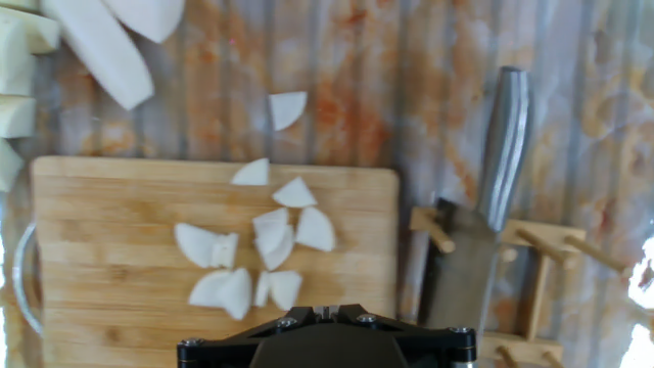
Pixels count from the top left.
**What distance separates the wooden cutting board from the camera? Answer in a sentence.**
The wooden cutting board appears at a camera distance of 0.429 m.

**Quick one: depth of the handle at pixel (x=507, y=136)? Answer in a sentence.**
From the viewpoint of this photo, the handle at pixel (x=507, y=136) is 0.318 m away.

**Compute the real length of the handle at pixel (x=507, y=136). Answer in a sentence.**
The actual length of the handle at pixel (x=507, y=136) is close to 0.111 m.

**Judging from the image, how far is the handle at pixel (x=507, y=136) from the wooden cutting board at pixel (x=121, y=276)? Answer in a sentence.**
From the handle at pixel (x=507, y=136) to the wooden cutting board at pixel (x=121, y=276) it is 0.354 m.

